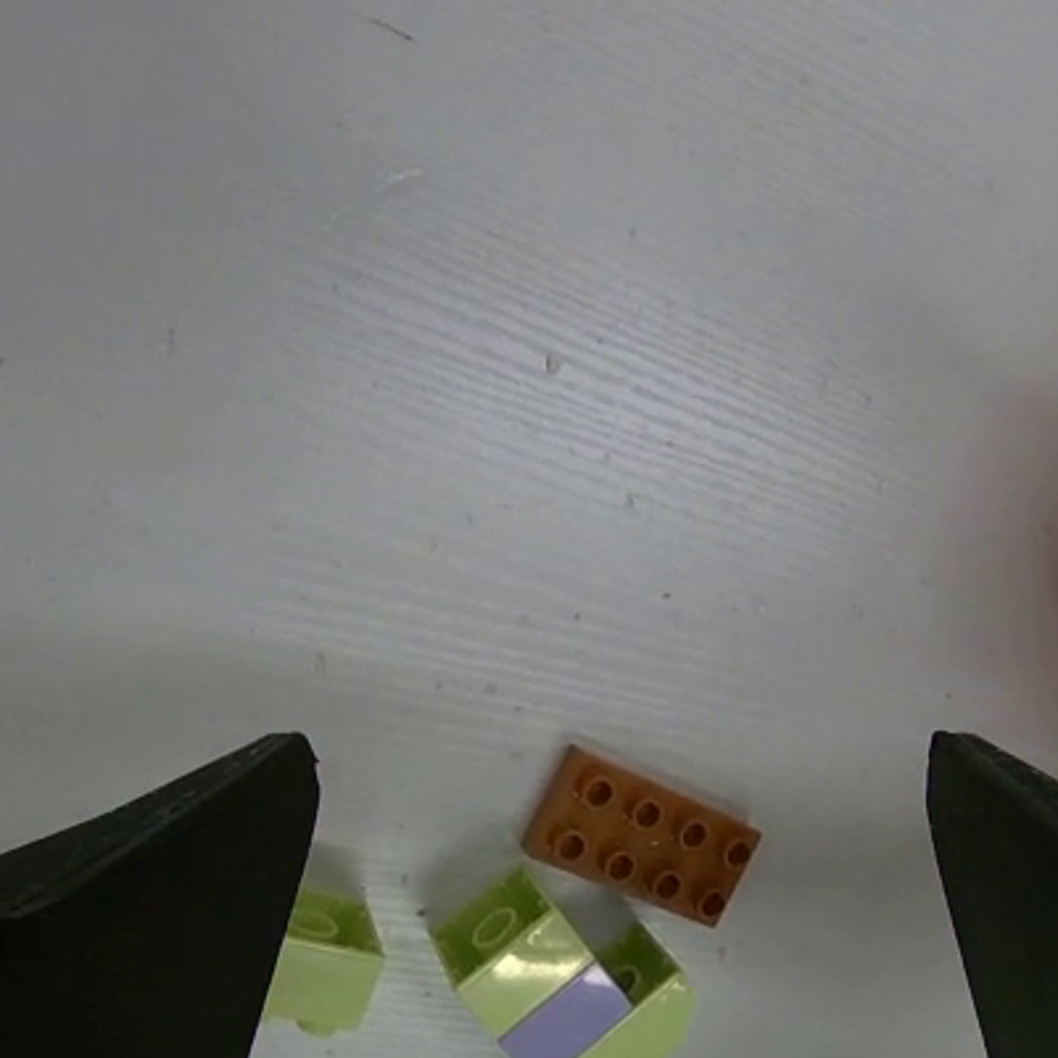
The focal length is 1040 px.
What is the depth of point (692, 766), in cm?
29.9
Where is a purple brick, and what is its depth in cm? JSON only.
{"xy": [589, 1003], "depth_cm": 26.4}
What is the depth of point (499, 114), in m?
0.248
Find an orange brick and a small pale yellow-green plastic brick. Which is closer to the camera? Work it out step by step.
Orange brick: at (613, 827), depth ≈ 28.2 cm
Small pale yellow-green plastic brick: at (333, 951), depth ≈ 23.6 cm
Comparison: 23.6 < 28.2
Closer to the camera: small pale yellow-green plastic brick
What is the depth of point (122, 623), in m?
0.235
